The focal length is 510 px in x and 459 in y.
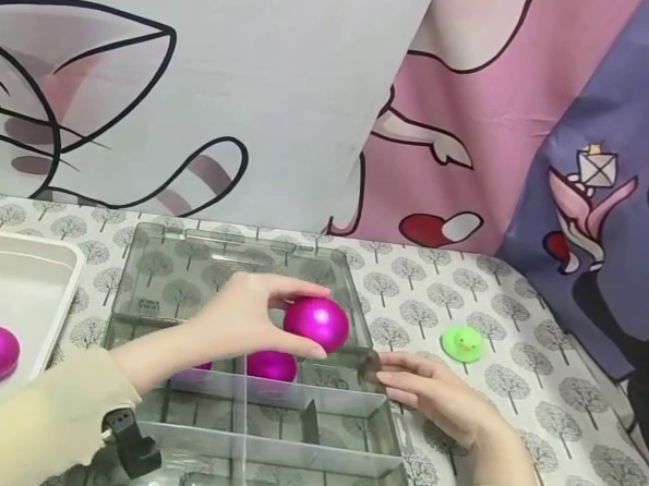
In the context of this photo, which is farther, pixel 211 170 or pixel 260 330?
pixel 211 170

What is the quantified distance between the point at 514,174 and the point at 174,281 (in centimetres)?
46.4

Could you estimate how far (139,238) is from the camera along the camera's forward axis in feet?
2.21

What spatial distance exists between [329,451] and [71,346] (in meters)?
0.30

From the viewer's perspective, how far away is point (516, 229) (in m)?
0.79

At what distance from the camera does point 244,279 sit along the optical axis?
423 mm

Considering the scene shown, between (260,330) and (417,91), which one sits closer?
(260,330)

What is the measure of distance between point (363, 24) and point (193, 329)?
399 millimetres

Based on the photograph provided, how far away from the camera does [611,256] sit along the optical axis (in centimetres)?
62.2

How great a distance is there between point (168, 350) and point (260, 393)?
0.18 metres

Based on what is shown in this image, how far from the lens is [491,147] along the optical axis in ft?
2.31

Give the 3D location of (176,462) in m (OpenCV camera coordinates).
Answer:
(-0.138, 0.231, 0.471)

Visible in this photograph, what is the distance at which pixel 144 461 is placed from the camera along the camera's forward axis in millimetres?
367

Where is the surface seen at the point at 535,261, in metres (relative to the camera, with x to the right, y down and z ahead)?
(0.284, 0.028, 0.822)

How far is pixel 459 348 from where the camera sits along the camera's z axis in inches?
26.55

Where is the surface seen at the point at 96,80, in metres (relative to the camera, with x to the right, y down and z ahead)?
(-0.265, -0.216, 0.554)

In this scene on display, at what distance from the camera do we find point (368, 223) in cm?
80.6

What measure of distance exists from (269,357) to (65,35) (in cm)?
45.1

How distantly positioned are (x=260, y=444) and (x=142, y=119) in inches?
17.06

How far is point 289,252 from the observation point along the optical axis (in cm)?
74.8
